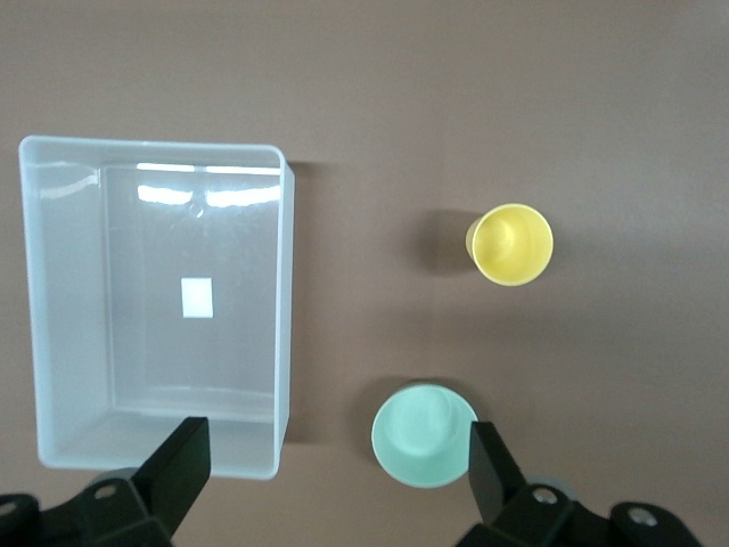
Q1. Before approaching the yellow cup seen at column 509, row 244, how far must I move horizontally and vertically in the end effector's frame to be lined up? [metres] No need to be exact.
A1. You'd move 0.17 m right and 0.07 m up.

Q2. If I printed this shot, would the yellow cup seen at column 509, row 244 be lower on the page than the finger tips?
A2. No.

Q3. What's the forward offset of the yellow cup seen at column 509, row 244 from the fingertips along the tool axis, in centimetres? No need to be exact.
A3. Something like 34 cm.

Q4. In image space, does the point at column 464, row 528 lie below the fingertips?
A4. Yes.

